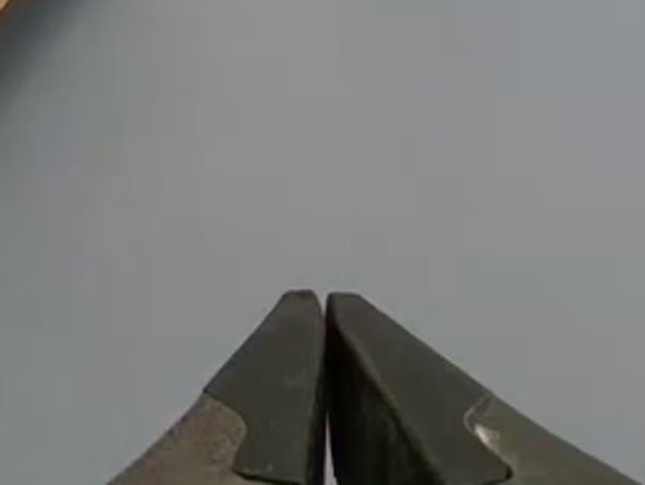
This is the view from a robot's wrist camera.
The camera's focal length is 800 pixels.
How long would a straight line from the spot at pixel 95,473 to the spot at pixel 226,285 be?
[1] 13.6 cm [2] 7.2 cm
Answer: 2
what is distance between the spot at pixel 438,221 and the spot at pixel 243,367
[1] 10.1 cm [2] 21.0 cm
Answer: 2
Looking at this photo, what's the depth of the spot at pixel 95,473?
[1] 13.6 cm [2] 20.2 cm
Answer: 2
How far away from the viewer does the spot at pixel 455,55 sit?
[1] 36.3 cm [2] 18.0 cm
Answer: 1
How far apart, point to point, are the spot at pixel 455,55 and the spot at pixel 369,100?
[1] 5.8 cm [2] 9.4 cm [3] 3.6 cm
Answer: 1
